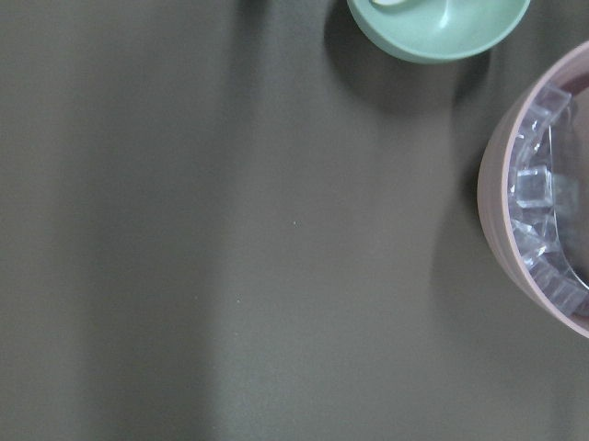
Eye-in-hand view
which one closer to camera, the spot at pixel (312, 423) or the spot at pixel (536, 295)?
the spot at pixel (536, 295)
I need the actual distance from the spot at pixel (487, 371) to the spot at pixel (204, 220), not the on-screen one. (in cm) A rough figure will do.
26 cm
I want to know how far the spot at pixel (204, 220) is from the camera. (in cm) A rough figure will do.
33 cm
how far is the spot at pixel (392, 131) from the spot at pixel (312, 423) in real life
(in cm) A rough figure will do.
24 cm
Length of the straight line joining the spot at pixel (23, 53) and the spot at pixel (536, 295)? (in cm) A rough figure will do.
39 cm
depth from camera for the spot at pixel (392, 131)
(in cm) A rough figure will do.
34 cm
